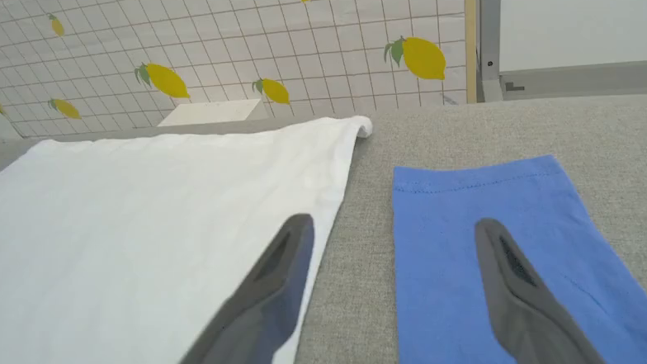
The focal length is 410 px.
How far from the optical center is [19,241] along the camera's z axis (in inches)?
12.05

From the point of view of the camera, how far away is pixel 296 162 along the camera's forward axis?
0.982ft

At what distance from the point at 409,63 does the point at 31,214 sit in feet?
2.19

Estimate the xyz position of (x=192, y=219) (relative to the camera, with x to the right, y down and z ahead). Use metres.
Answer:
(-0.082, 0.025, 0.275)

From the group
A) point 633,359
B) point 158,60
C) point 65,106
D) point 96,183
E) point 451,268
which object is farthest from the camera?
point 65,106

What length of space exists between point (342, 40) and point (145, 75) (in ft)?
1.61

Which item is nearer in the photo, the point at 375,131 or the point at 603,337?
the point at 603,337

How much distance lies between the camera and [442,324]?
16.9 centimetres

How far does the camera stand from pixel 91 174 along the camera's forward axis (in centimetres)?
36.0

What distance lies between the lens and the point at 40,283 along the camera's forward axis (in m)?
0.26

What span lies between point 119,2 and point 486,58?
80.2cm

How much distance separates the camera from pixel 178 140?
13.88 inches

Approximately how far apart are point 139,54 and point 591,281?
1.02 meters

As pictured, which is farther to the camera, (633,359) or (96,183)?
(96,183)

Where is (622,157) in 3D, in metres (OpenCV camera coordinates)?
(0.184, -0.016, 0.228)

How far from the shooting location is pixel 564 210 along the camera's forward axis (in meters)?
0.20

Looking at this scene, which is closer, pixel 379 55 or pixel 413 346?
pixel 413 346

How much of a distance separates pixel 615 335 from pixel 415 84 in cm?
73.5

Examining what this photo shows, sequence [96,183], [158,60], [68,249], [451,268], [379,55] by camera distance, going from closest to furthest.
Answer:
[451,268]
[68,249]
[96,183]
[379,55]
[158,60]

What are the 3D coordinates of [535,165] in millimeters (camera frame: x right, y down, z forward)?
(130, -10, 234)

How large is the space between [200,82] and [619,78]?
97.7cm

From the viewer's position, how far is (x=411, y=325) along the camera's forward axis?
0.17 metres

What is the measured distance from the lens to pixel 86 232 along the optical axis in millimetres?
294
